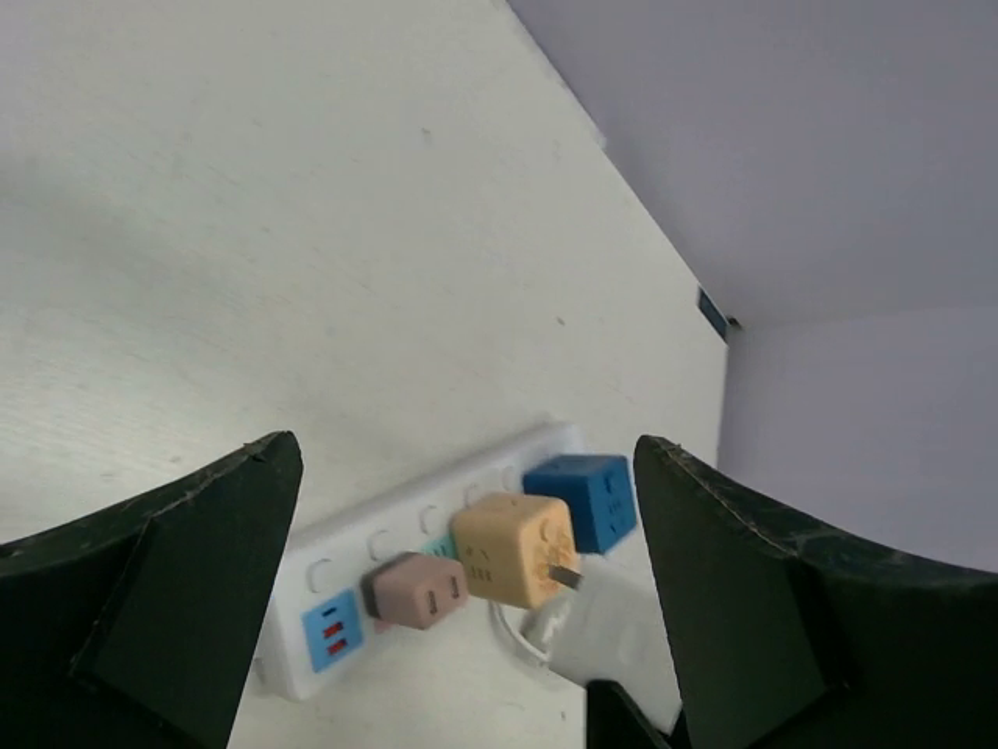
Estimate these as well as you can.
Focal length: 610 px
Input: If the gripper must avoid moving toward the white power strip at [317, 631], should it shift right or left in the camera image?
Output: Right.
Input: To stop the white power strip from being pushed sideways into the plug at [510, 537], which side of the white power strip should a stopper go on, left or right, as the camera sees it?
Output: Right.
